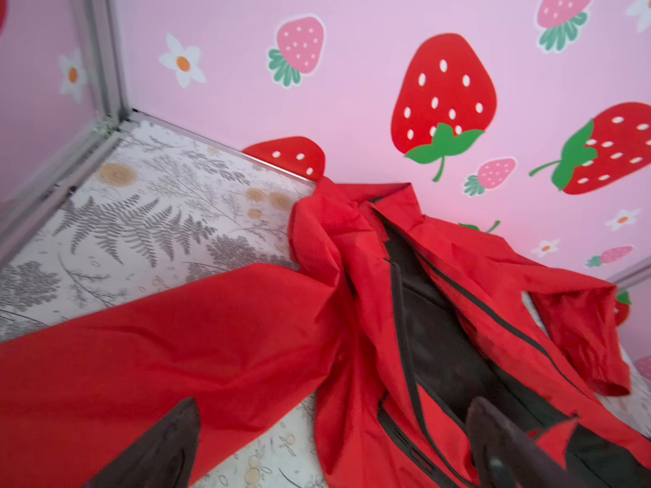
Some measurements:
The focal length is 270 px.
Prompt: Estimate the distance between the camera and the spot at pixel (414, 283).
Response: 0.409 metres

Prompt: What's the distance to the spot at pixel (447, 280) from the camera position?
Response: 0.381 metres

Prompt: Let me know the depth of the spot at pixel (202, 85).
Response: 0.436 metres

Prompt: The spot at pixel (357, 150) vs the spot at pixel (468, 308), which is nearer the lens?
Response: the spot at pixel (468, 308)

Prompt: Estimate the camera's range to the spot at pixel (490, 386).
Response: 0.355 metres

